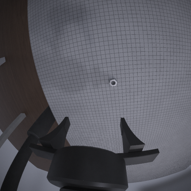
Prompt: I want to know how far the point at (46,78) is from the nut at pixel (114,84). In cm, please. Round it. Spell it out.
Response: Nineteen centimetres.

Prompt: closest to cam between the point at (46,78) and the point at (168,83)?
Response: The point at (168,83).

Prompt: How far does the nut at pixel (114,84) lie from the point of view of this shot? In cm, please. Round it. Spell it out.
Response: Twenty-three centimetres.

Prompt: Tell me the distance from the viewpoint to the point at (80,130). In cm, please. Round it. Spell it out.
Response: Thirty-three centimetres.

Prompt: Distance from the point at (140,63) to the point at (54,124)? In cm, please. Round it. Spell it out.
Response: One hundred seventy-two centimetres.

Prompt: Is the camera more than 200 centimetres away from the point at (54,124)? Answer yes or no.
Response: No.

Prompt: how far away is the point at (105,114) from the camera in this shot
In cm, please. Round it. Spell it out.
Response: Twenty-eight centimetres.

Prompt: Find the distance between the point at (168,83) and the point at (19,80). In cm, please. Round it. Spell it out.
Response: One hundred eighty-three centimetres.

